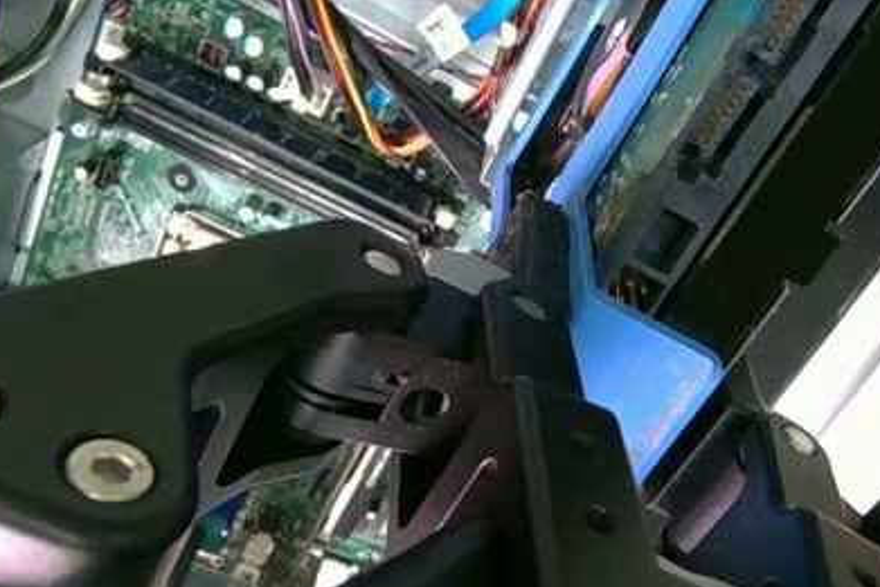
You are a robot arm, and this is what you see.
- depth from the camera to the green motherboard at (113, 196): 38.3cm
